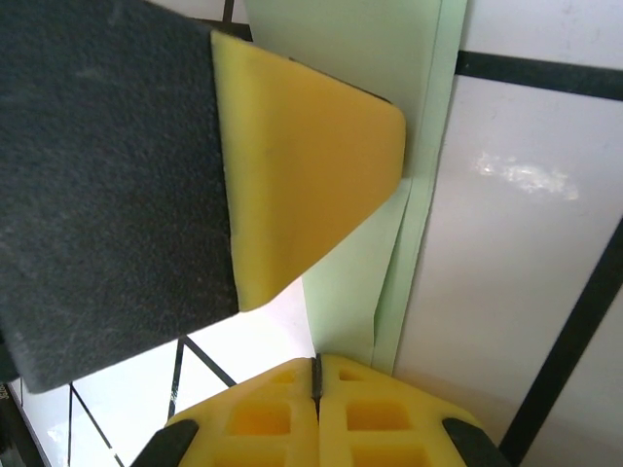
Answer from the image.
- Which one is less deep in the scene, pixel (353,251) or pixel (102,386)? Tell me briefly.
- Looks like pixel (353,251).
- Which one is less deep in the scene, pixel (396,113) or the narrow folded strip seen at (355,293)? Tell me briefly.
- Looks like pixel (396,113).
- Which one is less deep in the scene, pixel (582,262) or pixel (357,61)? Tell me briefly.
- Looks like pixel (582,262).
- Give me the range from the camera to pixel (544,306). I need it in cm. Tell me briefly.
- Around 6cm.
